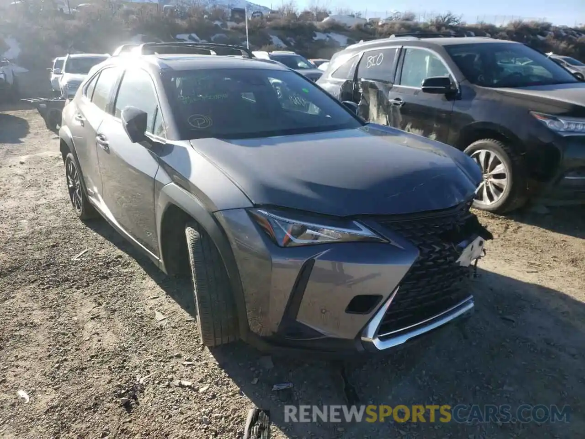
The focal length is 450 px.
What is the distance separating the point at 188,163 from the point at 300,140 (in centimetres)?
70

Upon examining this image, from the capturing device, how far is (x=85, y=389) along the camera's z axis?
2.37m

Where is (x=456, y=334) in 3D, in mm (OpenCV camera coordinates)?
(1018, 711, 2781)

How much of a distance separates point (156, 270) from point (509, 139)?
349 centimetres

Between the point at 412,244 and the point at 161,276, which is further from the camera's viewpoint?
the point at 161,276

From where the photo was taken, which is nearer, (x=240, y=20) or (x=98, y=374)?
(x=98, y=374)

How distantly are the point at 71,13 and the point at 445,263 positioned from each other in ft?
136

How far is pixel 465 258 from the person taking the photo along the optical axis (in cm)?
223

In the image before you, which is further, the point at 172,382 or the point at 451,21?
the point at 451,21

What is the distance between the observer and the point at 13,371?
8.30 feet

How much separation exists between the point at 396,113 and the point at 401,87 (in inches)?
13.2

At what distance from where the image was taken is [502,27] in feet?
144

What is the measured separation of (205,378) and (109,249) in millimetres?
2009

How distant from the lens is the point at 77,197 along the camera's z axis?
4.57 metres

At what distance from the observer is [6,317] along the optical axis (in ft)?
9.91

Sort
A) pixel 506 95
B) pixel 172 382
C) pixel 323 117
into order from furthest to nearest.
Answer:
pixel 506 95 > pixel 323 117 > pixel 172 382

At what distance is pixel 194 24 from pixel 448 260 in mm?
35945

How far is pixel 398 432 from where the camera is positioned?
2.12 m

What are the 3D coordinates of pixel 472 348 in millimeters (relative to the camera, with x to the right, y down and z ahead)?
(1065, 764, 2650)

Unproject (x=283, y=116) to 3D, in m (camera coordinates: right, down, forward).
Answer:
(-0.07, -0.72, 3.15)

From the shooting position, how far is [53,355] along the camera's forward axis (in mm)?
2648

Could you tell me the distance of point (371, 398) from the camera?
2.32 m

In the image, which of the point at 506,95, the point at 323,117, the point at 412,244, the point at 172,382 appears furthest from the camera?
the point at 506,95
